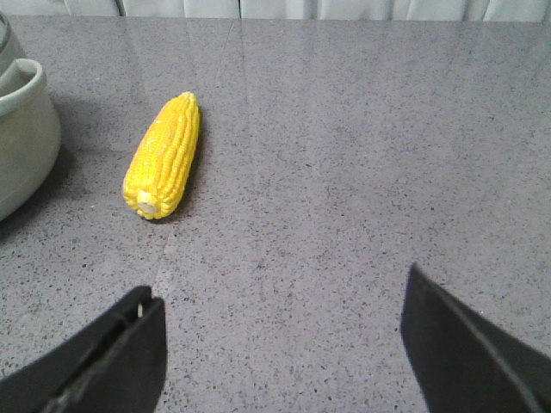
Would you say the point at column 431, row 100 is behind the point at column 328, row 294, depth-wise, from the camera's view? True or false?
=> True
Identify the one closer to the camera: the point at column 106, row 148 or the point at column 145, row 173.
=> point at column 145, row 173
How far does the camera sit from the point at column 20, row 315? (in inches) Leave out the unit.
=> 12.7
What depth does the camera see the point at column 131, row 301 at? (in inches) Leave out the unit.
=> 4.0
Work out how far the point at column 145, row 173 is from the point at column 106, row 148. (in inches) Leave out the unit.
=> 5.0
